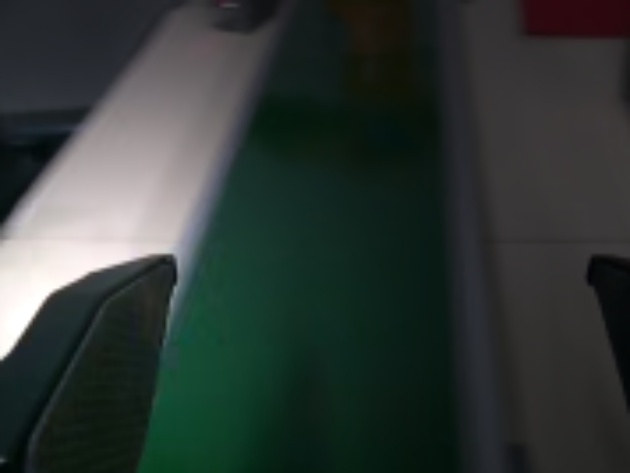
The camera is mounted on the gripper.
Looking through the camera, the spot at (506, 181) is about 32 cm away.
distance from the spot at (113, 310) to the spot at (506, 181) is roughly 28 cm
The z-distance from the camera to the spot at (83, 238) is 33 cm.
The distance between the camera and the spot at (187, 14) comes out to 58 cm.
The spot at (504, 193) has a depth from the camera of 32 cm.
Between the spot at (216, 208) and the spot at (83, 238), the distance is 15 cm.
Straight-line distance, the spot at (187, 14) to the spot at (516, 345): 47 cm.
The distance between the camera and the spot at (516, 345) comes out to 24 cm.
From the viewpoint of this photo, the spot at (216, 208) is 22 cm away.
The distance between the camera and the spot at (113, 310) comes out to 8 cm.
